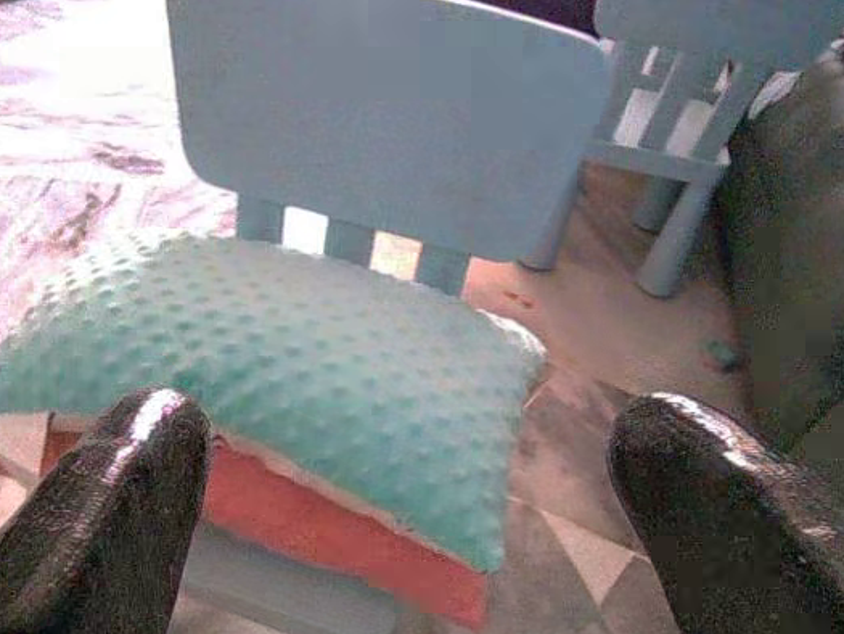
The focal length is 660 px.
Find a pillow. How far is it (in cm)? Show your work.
Position in the image: (272, 358)
Edges: (40, 305), (513, 447)
Size in pixels = √((513 − 40)² + (447 − 305)²) = 494 px
Real size ≈ 36.9 cm
Distance from the camera = focal length × real size ÷ size in pixels = 660 × 36.9 ÷ 494 = 49.3 cm
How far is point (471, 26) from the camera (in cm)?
49.9
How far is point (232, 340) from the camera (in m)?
0.46
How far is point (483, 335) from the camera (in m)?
0.53
